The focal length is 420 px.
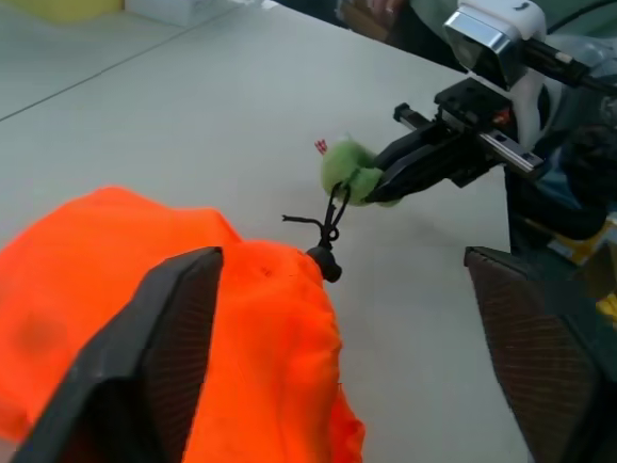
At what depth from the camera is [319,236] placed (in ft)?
0.964

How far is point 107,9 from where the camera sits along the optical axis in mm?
481

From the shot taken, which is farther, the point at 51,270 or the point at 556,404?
the point at 51,270

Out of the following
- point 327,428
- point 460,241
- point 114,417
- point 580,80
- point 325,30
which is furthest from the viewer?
point 325,30

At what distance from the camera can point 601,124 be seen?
0.312m

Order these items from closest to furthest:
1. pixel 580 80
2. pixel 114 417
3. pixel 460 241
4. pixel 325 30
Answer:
pixel 114 417 < pixel 580 80 < pixel 460 241 < pixel 325 30

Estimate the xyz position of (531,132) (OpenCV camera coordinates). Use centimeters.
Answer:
(14.3, -6.3, 26.7)

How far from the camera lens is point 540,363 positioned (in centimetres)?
7.2

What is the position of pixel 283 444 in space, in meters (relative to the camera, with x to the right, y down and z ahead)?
(-0.008, 0.072, 0.140)

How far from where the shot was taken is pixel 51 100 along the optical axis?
0.338 metres

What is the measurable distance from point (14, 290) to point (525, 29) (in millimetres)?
274

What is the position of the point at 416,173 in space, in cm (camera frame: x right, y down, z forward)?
(6.6, -3.6, 25.7)

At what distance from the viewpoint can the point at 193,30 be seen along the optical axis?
0.510m

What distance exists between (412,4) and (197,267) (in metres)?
0.698

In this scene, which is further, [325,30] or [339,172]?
[325,30]

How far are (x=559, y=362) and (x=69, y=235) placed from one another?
0.644 ft

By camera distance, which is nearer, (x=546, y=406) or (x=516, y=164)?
(x=546, y=406)

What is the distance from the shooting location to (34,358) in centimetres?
15.9

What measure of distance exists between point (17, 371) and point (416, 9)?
0.696 m

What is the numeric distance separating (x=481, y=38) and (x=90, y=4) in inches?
17.11

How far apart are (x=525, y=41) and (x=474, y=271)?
17.9cm

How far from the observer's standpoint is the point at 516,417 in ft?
0.265

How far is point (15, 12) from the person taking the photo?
0.431 metres
